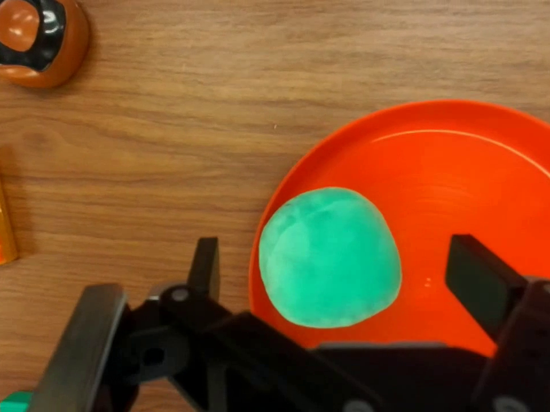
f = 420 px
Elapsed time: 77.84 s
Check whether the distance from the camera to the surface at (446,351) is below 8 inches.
yes

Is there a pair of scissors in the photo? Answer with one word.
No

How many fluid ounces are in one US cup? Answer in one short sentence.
One US cup is 8 US fluid ounces.

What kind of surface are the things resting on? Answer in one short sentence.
They are resting on a brown surface with a wood grain.

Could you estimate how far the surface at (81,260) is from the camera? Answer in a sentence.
The surface at (81,260) sits 10.1 inches from the camera.

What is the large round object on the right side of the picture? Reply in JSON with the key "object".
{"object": "plate"}

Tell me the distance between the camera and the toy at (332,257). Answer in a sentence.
Relative to the camera, the toy at (332,257) sits at a depth of 7.6 inches.

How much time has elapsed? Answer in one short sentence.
The elapsed time is 77.84 seconds.

